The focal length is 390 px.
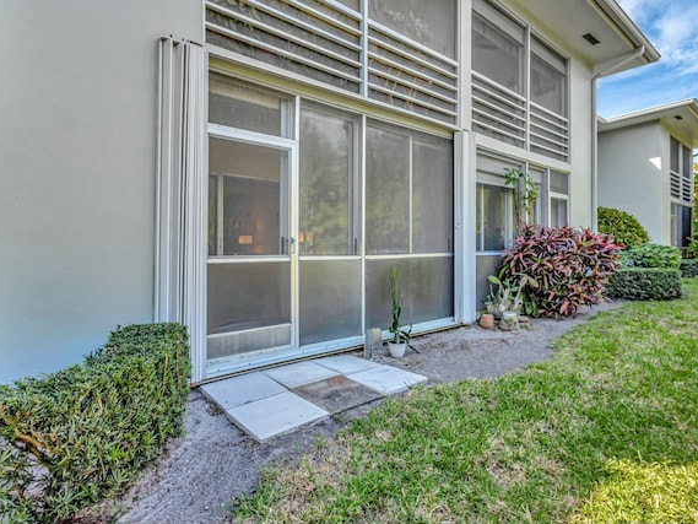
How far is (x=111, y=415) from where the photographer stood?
176 cm

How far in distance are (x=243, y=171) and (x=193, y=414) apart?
2172mm

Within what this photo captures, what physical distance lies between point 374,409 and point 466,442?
0.73 metres

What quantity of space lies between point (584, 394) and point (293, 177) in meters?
3.27

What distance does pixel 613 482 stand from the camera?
2.02 meters

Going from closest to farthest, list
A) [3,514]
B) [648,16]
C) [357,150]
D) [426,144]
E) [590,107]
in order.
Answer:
[3,514], [357,150], [426,144], [590,107], [648,16]

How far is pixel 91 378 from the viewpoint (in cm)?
174

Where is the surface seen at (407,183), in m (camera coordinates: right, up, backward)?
(0.79, 1.06, -5.20)

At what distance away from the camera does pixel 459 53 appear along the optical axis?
5735mm

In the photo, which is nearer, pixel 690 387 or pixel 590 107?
pixel 690 387

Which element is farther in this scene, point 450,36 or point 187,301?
point 450,36

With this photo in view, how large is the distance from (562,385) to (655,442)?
36.2 inches

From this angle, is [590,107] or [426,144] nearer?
[426,144]

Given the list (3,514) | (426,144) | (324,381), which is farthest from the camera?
(426,144)

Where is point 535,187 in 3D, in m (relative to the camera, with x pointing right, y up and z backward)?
(3.52, 1.41, -7.32)

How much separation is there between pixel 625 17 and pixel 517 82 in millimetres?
2287

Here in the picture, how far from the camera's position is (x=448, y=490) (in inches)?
76.8

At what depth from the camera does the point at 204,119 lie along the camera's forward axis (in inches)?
129

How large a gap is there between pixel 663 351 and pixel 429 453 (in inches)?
144

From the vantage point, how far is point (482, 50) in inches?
251

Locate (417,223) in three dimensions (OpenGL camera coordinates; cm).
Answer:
(95, 52, -534)

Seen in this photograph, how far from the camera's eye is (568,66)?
8.13 metres

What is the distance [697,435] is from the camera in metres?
2.51
